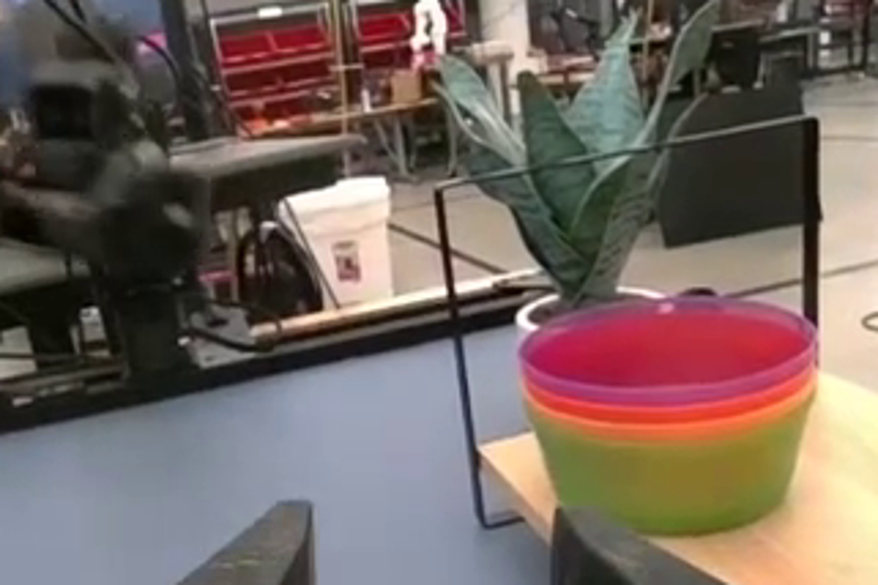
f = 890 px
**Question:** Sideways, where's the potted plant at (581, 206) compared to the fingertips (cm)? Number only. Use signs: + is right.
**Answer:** 12.5

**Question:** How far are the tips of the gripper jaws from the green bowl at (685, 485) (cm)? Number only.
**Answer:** 26.4

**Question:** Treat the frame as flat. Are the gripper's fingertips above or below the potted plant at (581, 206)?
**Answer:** below

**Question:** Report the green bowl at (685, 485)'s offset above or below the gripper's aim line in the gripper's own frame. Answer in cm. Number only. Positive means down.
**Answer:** 9.9

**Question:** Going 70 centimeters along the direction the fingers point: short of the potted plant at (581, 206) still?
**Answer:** no

